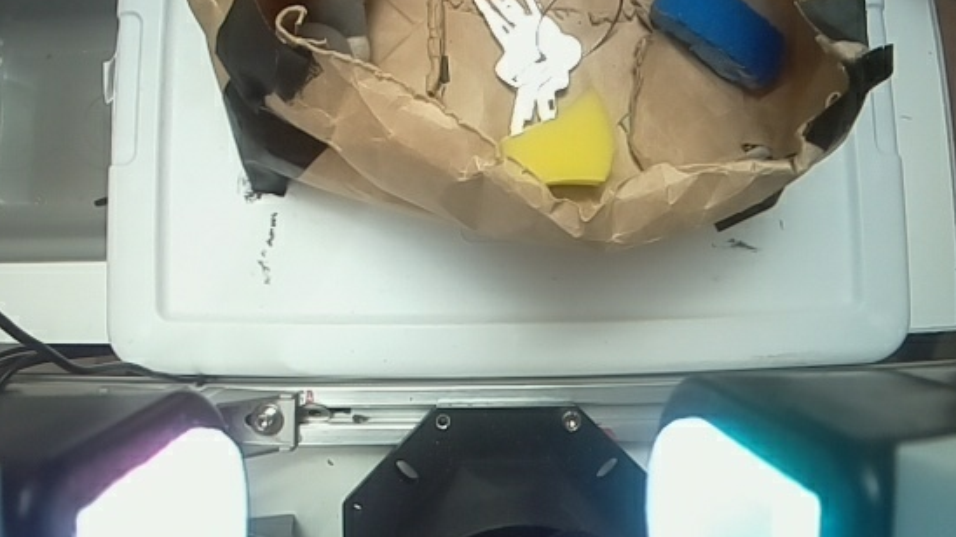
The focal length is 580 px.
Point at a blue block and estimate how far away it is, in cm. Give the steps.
Pixel: (724, 33)
Opposite edges: (697, 56), (740, 1)
Apparent size = sqrt((740 - 697)**2 + (56 - 1)**2) = 70 px
True size ~ 3.1 cm
Depth = focal length * true size / apparent size = 580 * 3.1 / 70 = 25.7 cm
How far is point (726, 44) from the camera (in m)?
0.267
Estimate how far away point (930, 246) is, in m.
0.283
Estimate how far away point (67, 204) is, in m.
0.307
